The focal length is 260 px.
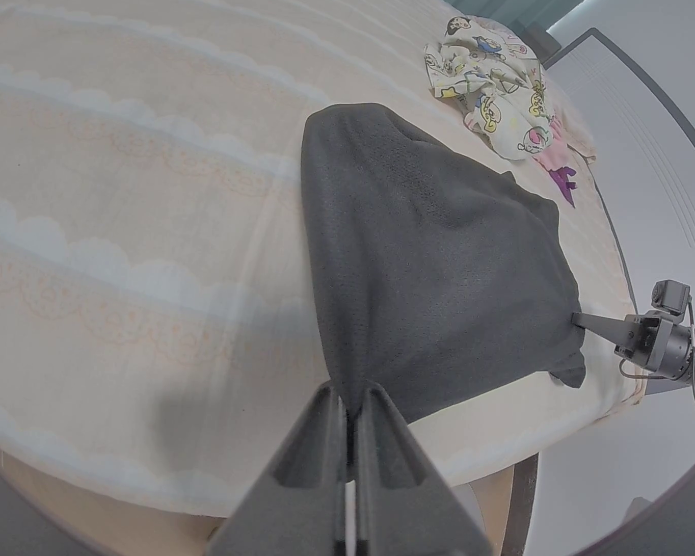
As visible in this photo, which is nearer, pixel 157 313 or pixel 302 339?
pixel 157 313

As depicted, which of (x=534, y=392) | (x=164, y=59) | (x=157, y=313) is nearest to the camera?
(x=157, y=313)

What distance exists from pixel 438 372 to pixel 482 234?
10.2 centimetres

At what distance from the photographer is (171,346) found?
87 mm

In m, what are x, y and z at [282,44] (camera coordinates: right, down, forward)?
(-0.053, -0.183, 0.158)

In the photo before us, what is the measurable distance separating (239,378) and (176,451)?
38 millimetres

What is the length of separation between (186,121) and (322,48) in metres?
0.15

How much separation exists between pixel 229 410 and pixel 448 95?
1.106 ft

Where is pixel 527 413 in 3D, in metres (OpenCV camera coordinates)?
(0.146, 0.114, 0.180)

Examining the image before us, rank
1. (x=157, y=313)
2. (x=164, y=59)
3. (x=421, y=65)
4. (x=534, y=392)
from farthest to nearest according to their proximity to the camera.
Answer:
(x=421, y=65), (x=534, y=392), (x=164, y=59), (x=157, y=313)

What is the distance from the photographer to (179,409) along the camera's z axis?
0.08m

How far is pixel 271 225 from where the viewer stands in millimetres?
120

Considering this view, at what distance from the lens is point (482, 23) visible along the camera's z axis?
2.443 feet

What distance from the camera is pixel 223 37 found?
0.437 ft

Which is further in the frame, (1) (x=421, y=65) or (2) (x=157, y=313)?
(1) (x=421, y=65)

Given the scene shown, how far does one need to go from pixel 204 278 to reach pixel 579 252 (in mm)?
536

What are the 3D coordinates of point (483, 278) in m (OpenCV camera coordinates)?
(0.091, 0.002, 0.166)

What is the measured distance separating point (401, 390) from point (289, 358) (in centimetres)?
5.7

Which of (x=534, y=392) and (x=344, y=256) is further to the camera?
(x=534, y=392)

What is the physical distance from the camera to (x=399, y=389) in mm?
123

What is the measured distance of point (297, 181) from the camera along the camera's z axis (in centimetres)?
13.3

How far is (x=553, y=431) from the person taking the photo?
20.1 centimetres

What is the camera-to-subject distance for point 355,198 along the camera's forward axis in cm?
13.5
